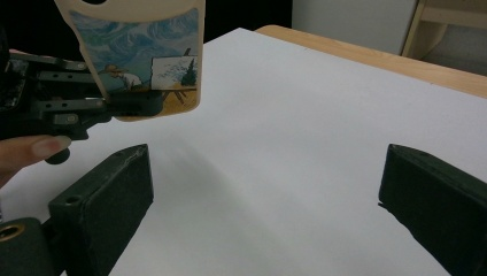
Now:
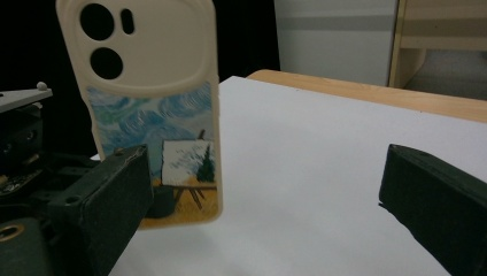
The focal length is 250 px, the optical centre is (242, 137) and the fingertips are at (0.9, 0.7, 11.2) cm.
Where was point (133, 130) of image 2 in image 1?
[123, 50]
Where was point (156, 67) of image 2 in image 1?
out of view
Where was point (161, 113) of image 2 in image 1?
[150, 36]
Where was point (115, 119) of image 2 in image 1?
[104, 41]
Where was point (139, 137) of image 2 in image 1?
[129, 56]
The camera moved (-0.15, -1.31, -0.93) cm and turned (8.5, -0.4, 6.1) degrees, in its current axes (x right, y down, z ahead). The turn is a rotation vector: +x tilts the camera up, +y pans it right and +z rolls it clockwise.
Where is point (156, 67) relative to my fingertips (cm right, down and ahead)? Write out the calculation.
Match in image 1: out of view, so can't triangulate
Depth by eye: about 14.0 cm
Right of the camera = (x - centre x) * depth / focal length = (156 - 242) * 14.0 / 250 = -4.8 cm
Down from the camera = (y - centre y) * depth / focal length = (67 - 137) * 14.0 / 250 = -3.9 cm
From the fingertips = (right, down, depth) - fingertips = (-4.8, -3.9, 14.0) - (0.9, 0.7, 11.2) = (-5.7, -4.6, 2.8) cm
Would closing now pinch that exact spot? no
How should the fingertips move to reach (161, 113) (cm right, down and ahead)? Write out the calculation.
Match in image 1: (150, 36)
Lens distortion: small
With the camera's turn undone = (150, 36) rotated by (-8.5, 0.4, -6.1) degrees = (148, 87)
Shift in y = 87 - 113 = -26 px
Pixels from centre = 87 - 137 = -50 px
Depth = (focal length * move down - pixels from centre * move ahead) / shift = (250 * (-1.31) - (-50) * (-0.93)) / (-26) = (-327.5 - 46.5) / (-26) = -374 / (-26) = 14.4 cm
Right of the camera = (x - centre x) * depth / focal length = (161 - 242) * 14.4 / 250 = -4.7 cm
Down from the camera = (y - centre y) * depth / focal length = (113 - 137) * 14.4 / 250 = -1.4 cm
From the fingertips = (right, down, depth) - fingertips = (-4.7, -1.4, 14.4) - (0.9, 0.7, 11.2) = (-5.6, -2.1, 3.2) cm
Would closing now pinch that exact spot? no
